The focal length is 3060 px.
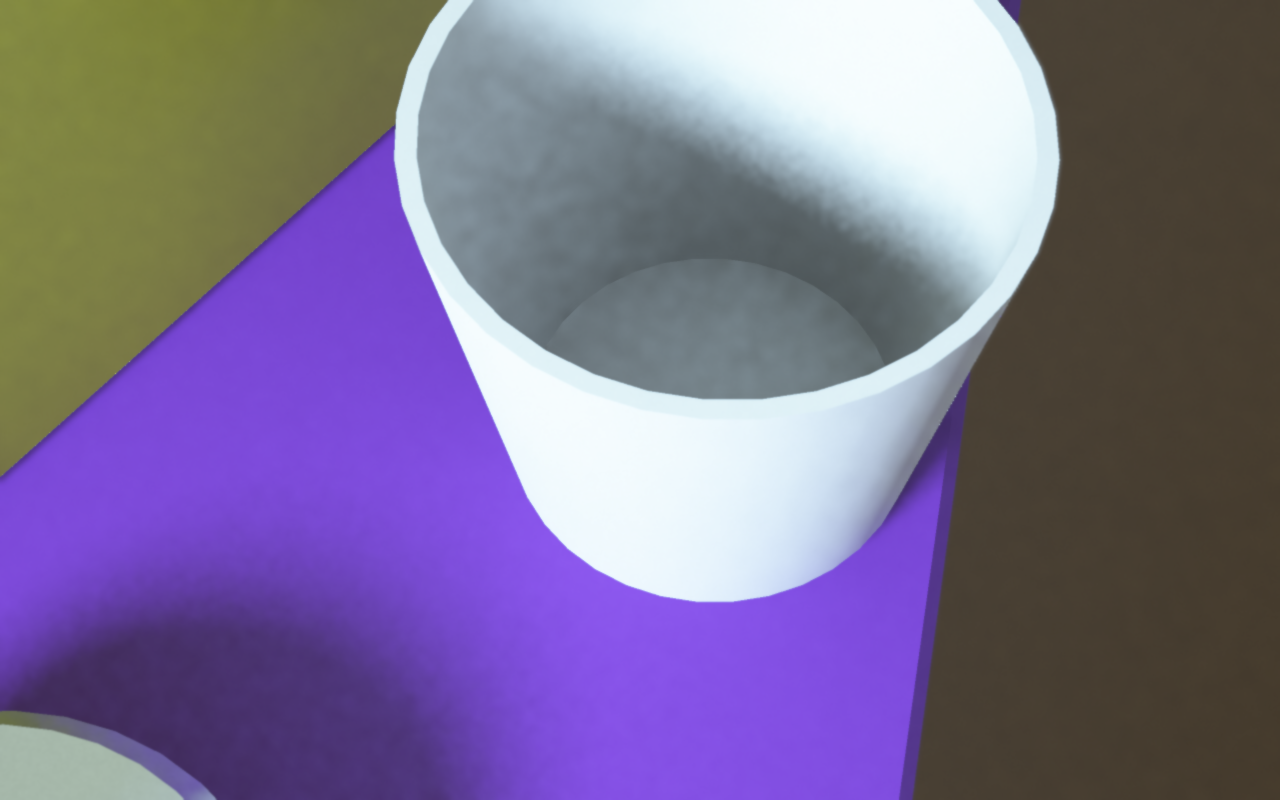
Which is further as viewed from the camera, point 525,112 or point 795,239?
point 795,239

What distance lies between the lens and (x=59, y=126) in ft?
1.417

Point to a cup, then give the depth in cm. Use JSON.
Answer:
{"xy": [723, 257], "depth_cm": 49.6}

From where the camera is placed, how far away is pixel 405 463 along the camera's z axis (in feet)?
1.576

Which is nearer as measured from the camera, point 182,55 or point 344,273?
point 182,55

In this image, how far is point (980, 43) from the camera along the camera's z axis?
43.4 centimetres

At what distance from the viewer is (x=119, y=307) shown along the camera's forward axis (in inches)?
18.70

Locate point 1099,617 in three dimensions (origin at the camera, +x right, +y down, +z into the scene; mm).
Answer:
(225, 107, 1501)

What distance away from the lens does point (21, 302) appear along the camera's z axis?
451mm

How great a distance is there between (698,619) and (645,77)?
0.272 ft

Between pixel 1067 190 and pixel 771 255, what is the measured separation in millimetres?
1164

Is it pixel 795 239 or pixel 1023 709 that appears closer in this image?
pixel 795 239

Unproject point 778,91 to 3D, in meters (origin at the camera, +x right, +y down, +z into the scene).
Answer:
(0.021, -0.047, 0.468)

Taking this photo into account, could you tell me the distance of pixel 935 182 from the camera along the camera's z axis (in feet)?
1.497

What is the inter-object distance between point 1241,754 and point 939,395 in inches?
42.76

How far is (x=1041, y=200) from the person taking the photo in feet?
1.359

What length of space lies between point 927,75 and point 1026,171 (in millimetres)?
32

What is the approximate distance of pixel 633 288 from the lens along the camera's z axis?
19.41 inches
